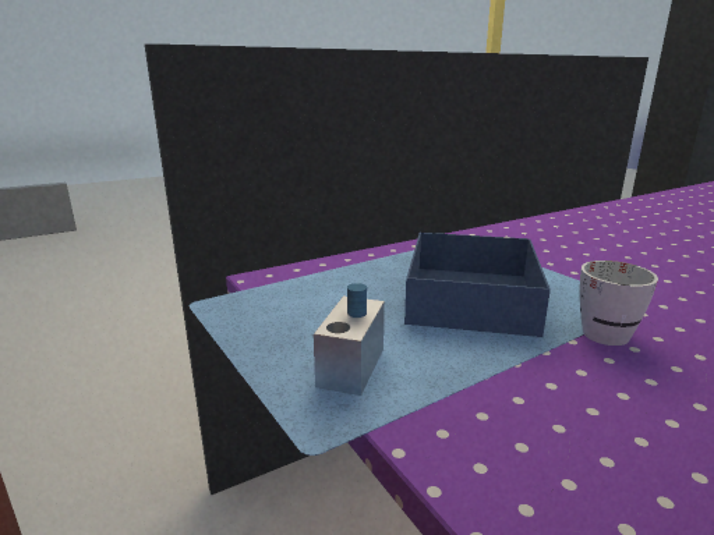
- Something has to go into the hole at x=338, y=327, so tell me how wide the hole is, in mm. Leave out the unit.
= 20
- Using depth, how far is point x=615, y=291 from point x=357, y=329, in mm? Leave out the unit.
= 237
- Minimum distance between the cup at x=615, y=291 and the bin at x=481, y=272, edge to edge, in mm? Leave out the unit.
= 30
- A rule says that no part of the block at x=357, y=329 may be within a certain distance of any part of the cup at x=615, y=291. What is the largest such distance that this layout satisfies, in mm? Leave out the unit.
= 192
